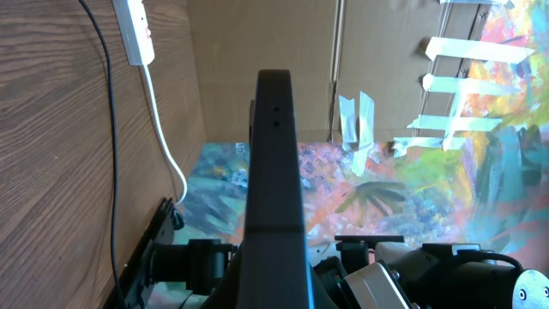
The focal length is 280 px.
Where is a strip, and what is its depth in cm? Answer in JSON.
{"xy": [452, 47], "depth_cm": 85.1}
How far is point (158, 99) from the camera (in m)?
0.584
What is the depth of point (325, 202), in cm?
115.2
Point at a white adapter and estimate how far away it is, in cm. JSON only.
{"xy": [132, 24], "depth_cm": 43.6}
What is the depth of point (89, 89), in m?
0.369
